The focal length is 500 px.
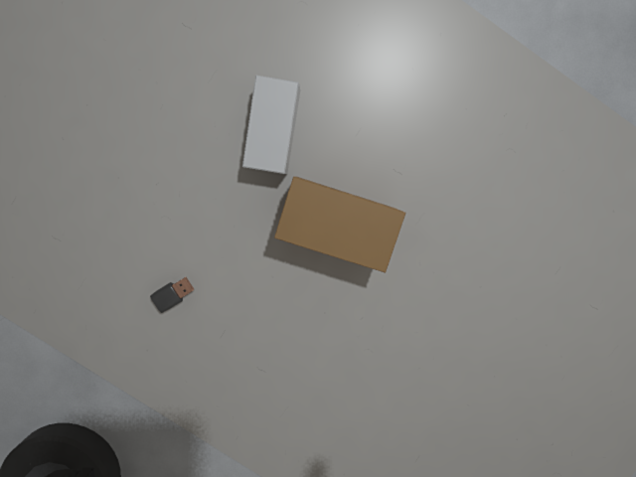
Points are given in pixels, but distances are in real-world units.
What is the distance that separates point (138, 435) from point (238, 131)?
260mm

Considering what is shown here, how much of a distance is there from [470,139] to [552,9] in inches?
4.37

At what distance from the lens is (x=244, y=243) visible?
1.273 ft

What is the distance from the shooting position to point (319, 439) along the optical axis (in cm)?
40.8

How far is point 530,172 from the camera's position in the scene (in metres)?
0.382

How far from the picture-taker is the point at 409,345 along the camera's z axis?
0.399m

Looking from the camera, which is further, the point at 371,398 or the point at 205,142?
the point at 371,398

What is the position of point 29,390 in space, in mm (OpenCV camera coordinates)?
(-234, 123, 405)

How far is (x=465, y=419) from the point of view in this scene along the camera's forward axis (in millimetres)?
407

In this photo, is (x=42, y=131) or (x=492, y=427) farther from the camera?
(x=492, y=427)

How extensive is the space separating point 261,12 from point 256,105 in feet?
0.260

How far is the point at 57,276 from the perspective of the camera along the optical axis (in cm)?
39.1

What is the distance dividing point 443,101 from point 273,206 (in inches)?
5.92

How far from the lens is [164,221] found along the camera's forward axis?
38.6 cm

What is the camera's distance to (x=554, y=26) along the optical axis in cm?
37.1

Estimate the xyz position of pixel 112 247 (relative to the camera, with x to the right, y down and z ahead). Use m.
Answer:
(-0.160, 0.007, 0.388)
